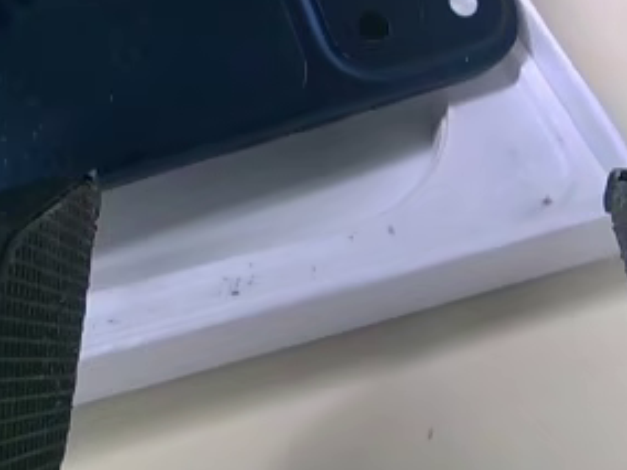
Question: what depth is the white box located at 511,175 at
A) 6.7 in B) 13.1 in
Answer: A) 6.7 in

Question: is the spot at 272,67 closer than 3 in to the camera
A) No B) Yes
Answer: A) No

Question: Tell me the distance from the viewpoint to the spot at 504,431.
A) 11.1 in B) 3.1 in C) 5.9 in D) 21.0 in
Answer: C) 5.9 in

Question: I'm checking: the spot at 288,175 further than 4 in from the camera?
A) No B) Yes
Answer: B) Yes

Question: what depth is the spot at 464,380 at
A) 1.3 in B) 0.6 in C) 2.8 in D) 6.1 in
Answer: D) 6.1 in

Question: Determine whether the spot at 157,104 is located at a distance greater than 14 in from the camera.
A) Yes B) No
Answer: B) No

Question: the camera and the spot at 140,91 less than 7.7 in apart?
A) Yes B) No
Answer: A) Yes

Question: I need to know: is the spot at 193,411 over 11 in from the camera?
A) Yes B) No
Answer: B) No

